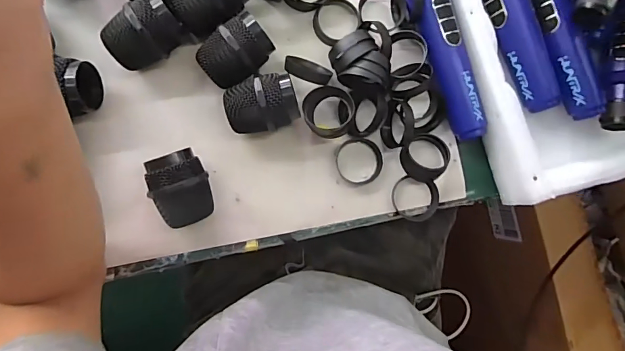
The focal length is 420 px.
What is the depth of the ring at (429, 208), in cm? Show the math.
Edges: (390, 198), (439, 198)
True size ~ 4.5 cm
Size in the image = 439 - 390 = 49 px
Depth = focal length * true size / size in the image = 420 * 4.5 / 49 = 38.6 cm
